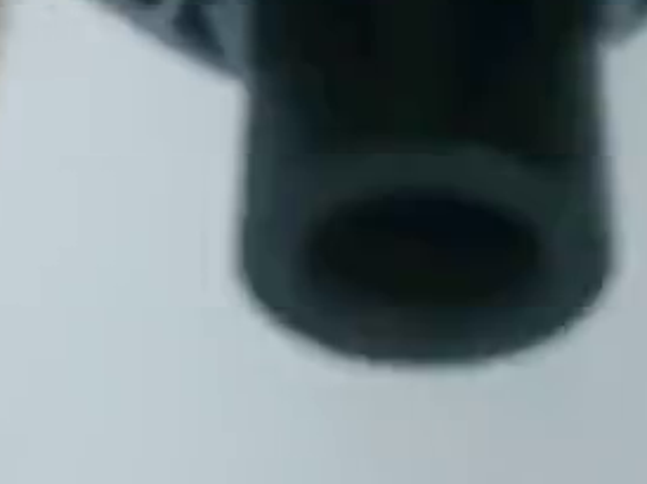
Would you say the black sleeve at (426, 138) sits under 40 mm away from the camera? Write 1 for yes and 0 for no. 0
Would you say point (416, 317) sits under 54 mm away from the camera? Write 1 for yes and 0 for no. 0
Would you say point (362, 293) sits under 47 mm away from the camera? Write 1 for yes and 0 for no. 0
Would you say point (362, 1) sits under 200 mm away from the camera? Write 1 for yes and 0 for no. 1
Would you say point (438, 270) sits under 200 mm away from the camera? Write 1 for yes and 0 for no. 1
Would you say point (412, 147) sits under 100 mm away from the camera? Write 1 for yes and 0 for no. 1
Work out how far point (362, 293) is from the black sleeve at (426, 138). I'd say 19 mm.
